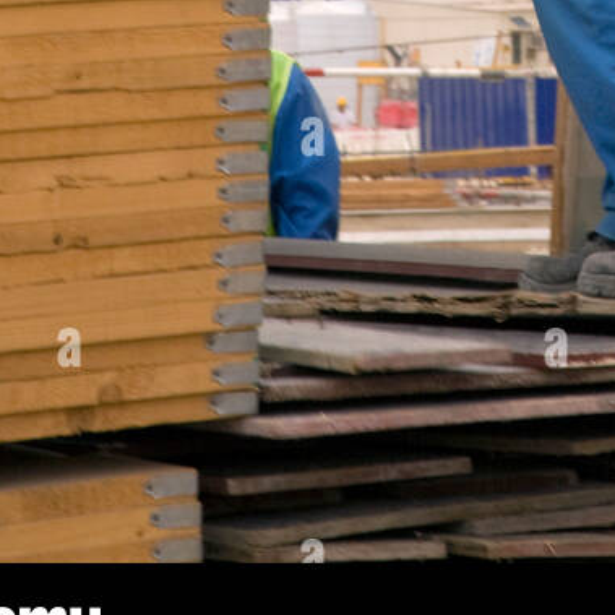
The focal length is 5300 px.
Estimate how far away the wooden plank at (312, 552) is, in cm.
793.7
